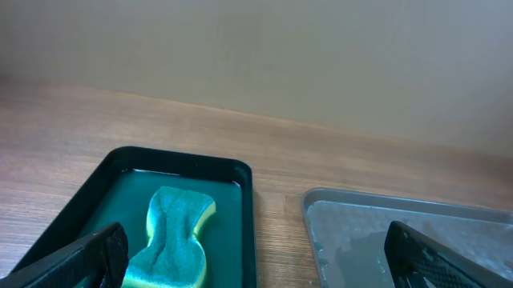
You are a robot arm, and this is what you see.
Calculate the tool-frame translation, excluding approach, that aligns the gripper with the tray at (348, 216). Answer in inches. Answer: 5.1 right, then 7.2 down
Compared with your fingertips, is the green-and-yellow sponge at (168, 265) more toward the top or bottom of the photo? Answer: bottom
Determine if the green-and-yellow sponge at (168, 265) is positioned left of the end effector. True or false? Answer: true
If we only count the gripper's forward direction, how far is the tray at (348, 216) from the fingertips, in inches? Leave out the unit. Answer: 8.5
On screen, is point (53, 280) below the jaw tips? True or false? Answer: true
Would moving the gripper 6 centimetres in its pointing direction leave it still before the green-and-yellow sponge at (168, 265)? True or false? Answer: true
